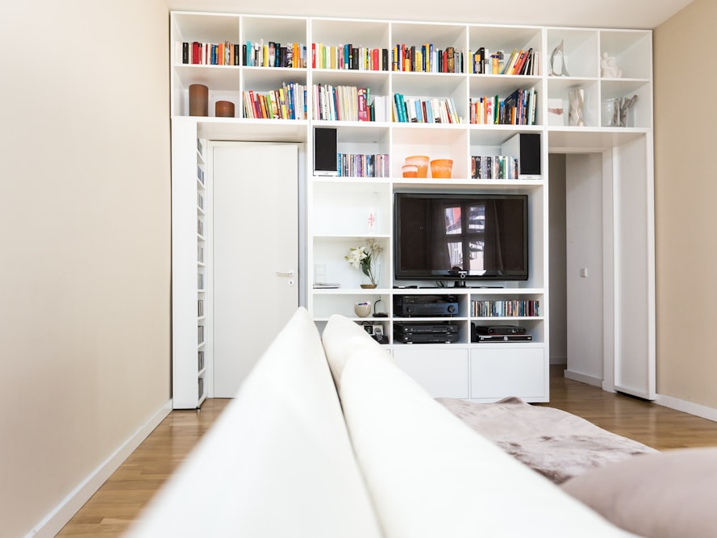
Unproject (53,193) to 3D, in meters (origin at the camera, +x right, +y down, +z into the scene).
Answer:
(-1.21, -0.30, 2.11)

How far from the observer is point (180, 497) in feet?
1.13

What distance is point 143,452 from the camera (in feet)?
10.0

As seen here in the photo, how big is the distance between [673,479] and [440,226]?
400 cm

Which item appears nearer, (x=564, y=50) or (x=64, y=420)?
(x=64, y=420)

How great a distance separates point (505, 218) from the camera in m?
4.51

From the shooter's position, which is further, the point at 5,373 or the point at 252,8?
the point at 252,8

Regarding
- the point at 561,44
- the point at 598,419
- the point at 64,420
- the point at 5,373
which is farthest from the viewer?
the point at 561,44

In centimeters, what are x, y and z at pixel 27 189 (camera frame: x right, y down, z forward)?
(-118, -29, 190)

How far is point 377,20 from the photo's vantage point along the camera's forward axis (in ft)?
13.5

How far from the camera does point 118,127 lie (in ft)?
9.47

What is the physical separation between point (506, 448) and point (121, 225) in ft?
7.70

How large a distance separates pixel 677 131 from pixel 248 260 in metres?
3.61

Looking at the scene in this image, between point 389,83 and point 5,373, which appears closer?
point 5,373

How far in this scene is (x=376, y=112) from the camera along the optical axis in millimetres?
4346

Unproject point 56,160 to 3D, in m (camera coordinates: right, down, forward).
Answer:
(-1.21, -0.43, 2.14)

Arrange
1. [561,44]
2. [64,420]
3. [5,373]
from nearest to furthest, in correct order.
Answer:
[5,373]
[64,420]
[561,44]

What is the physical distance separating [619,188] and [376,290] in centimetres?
238

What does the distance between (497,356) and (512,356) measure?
128 millimetres

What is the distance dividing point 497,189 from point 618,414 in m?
2.09

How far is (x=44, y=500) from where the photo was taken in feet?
6.54

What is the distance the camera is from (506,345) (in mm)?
4254

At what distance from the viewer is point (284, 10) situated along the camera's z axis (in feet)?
13.2
